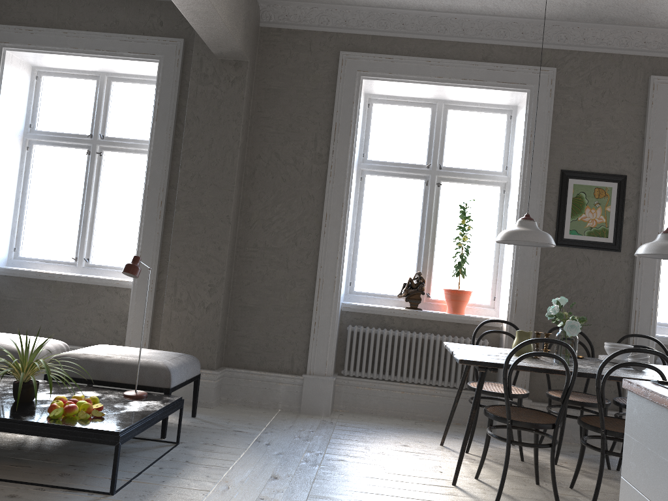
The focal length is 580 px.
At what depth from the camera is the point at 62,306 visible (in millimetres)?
5054

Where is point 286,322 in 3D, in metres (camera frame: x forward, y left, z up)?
(4.72, 0.60, -0.59)

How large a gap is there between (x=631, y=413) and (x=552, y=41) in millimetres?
3503

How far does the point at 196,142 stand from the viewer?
4633 millimetres

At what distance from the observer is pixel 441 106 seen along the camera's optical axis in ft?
16.8

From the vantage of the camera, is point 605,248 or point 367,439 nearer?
point 367,439

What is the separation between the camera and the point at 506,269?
15.9 feet

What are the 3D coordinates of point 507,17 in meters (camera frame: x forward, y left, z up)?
(4.57, -1.18, 1.84)

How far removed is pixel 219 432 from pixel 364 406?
4.53 feet

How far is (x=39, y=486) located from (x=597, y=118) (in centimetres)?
451

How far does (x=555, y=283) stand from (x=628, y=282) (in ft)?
1.87

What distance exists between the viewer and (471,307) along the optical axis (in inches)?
197

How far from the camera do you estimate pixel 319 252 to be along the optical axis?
15.4 feet

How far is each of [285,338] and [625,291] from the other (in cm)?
274

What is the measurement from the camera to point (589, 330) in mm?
4585

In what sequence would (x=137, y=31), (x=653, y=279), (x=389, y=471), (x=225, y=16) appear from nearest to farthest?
(x=389, y=471), (x=225, y=16), (x=653, y=279), (x=137, y=31)

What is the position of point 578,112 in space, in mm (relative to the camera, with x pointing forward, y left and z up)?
(4675, -1780, 1116)

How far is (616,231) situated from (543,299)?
0.79m

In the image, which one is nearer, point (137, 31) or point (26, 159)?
point (137, 31)

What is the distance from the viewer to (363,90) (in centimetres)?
496

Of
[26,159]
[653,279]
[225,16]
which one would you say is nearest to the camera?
[225,16]

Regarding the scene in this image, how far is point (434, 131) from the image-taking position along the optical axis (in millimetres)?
5104

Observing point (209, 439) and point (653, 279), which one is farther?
point (653, 279)
